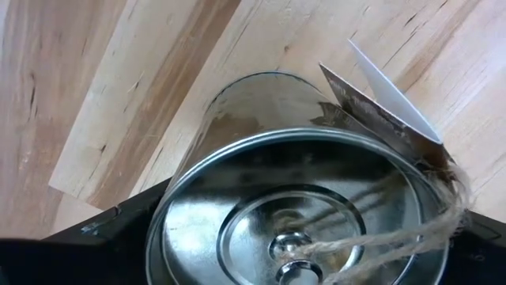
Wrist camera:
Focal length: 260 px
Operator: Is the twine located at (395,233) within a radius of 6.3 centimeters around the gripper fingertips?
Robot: Yes
